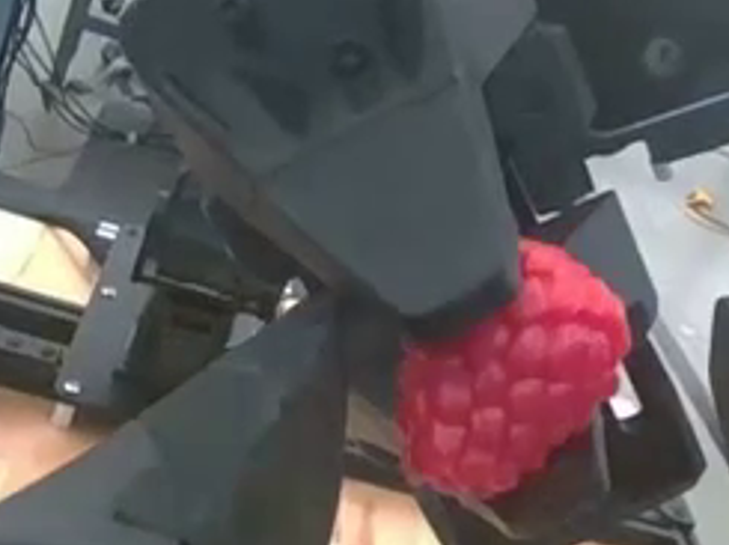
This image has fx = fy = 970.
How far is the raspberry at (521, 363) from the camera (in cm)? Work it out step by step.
Actual span ≈ 3.1 cm
Edge pixels: (407, 471), (606, 283)
Apparent span = √((606 - 407)² + (471 - 283)²) = 274 px
Depth = focal length × actual span / apparent span = 970 × 3.1 / 274 = 11.0 cm
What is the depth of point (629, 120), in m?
0.21
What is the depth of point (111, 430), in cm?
6.9
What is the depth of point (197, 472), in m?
0.07
